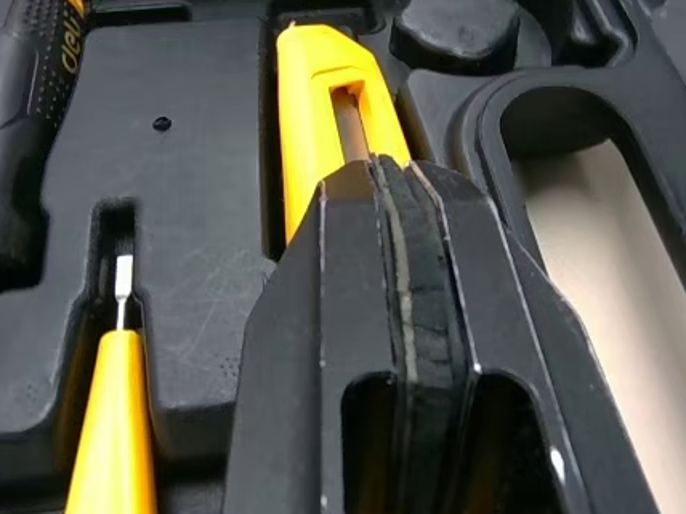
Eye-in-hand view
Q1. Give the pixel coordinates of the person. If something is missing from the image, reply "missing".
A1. missing

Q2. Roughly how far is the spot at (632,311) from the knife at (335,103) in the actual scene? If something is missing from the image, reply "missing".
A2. It's about 0.07m.

